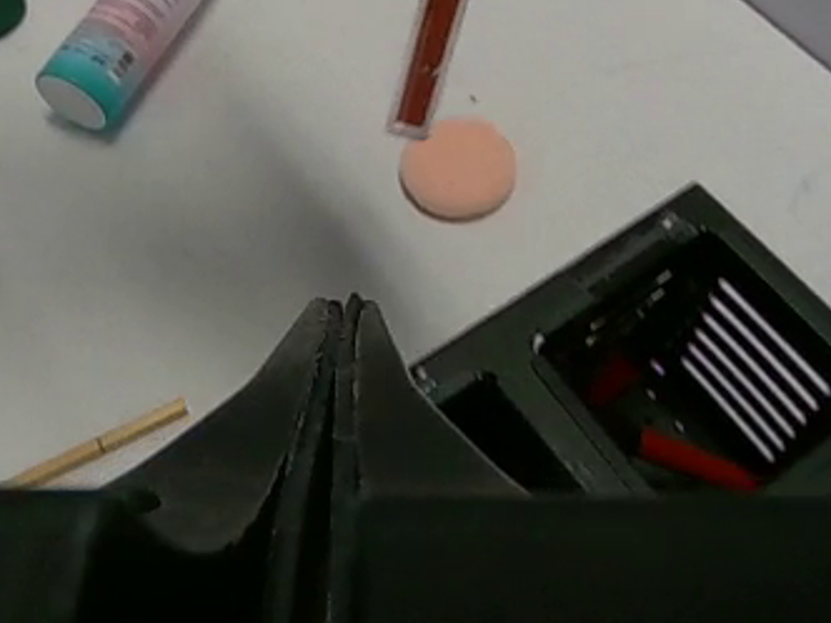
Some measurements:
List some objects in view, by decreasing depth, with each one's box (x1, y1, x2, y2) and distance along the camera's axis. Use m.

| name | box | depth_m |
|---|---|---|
| round pink sponge | [400, 118, 516, 220] | 0.496 |
| wooden stick | [0, 398, 188, 488] | 0.429 |
| red object | [638, 430, 761, 493] | 0.354 |

